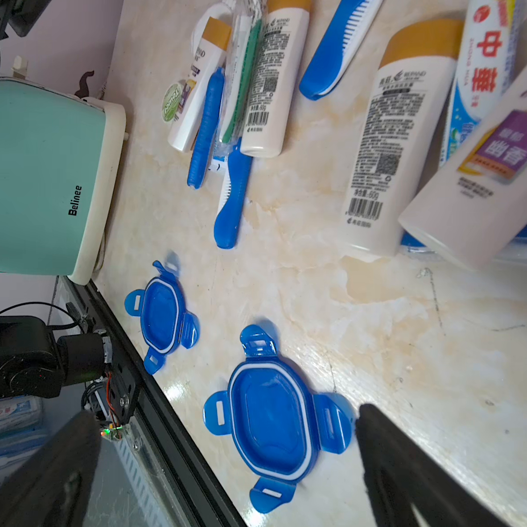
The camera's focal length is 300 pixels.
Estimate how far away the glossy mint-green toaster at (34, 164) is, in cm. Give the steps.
Physical span ≈ 24.3 cm
Edge pixels: (13, 272), (49, 90)
Apparent span = √((49 − 13)² + (272 − 90)²) = 186 px
Distance = focal length × physical span / apparent span = 300 × 24.3 / 186 = 39.2 cm
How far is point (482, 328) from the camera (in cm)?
15.3
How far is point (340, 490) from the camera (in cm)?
19.7
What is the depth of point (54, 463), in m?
0.08
